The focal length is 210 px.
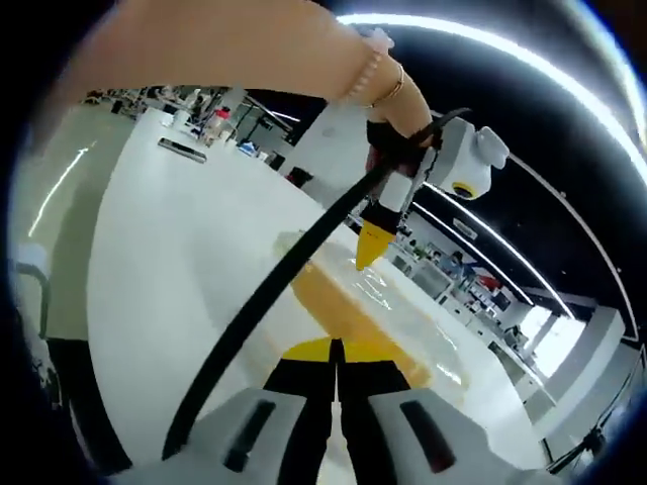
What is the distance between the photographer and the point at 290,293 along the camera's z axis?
24.3 cm

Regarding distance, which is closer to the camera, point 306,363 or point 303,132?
point 306,363

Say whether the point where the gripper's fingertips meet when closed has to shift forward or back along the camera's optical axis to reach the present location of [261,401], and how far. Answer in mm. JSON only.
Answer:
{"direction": "back", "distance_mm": 78}

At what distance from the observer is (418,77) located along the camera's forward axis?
192.5cm

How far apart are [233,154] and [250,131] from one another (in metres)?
4.607

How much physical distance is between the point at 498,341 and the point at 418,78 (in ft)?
12.167

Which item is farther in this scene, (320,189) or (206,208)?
(320,189)

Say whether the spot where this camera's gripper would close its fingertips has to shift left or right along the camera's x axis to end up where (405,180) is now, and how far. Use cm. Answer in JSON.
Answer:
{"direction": "right", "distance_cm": 4.5}

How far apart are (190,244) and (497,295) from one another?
5.623 metres

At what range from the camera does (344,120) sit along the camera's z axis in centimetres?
300.4

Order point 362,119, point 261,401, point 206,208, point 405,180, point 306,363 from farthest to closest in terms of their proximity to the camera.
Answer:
1. point 362,119
2. point 206,208
3. point 405,180
4. point 306,363
5. point 261,401

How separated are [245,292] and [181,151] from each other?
459 millimetres

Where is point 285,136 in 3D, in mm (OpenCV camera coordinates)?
(-935, -2076, 3584)

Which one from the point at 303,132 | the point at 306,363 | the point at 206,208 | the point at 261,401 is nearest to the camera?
the point at 261,401

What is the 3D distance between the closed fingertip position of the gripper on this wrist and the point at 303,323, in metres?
0.093

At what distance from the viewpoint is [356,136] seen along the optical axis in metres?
2.885

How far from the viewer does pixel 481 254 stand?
13.137 ft

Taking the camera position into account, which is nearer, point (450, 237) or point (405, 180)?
point (405, 180)

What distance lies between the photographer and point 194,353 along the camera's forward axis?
3.87 inches

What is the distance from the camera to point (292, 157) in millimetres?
3341

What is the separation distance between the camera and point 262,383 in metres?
0.113

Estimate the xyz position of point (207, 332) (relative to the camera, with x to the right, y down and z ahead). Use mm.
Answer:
(-88, 60, 119)

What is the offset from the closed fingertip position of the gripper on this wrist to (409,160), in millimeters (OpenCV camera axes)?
(51, -127, 31)

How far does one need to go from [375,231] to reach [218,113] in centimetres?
82.2

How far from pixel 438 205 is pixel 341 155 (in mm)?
2724

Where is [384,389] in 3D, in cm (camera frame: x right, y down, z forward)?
(1.7, 5.0, 6.1)

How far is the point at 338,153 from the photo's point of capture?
9.761 ft
